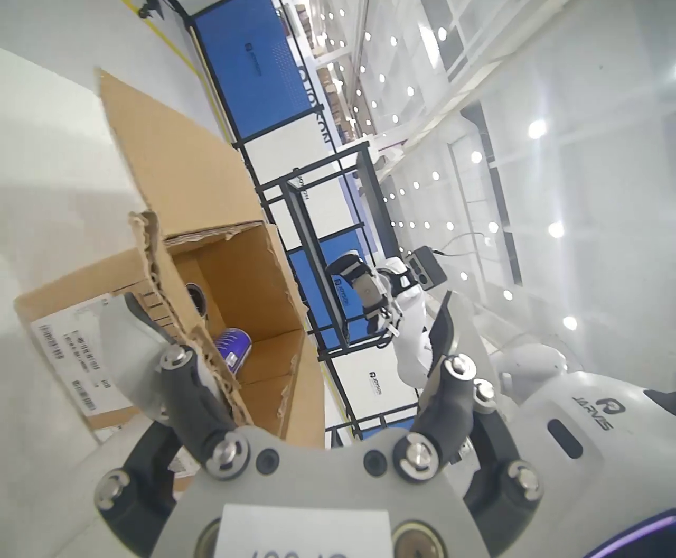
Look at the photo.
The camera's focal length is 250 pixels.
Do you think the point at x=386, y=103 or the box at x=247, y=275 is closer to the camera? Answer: The box at x=247, y=275 is closer.
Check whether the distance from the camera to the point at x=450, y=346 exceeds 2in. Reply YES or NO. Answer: YES
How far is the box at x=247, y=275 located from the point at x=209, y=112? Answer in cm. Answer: approx 307.7cm
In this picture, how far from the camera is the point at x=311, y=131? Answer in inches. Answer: It's 116.0in away.
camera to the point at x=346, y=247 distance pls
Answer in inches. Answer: That's 127.0in.
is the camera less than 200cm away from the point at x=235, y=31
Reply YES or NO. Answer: NO
